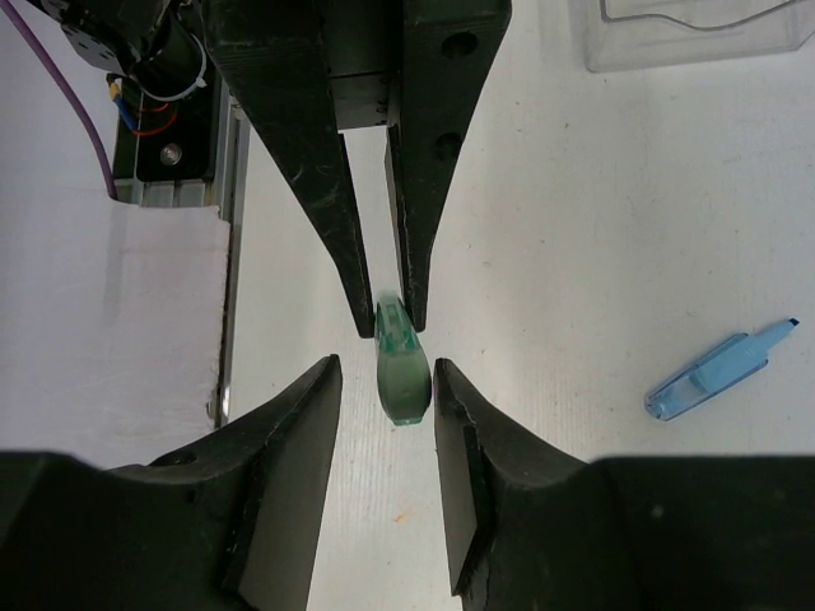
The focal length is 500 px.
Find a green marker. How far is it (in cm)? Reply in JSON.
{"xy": [403, 369], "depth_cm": 13.2}
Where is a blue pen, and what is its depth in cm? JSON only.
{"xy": [740, 357], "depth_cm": 33.6}
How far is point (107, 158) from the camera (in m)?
0.43
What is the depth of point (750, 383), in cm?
34.4
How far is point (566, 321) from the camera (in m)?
0.37
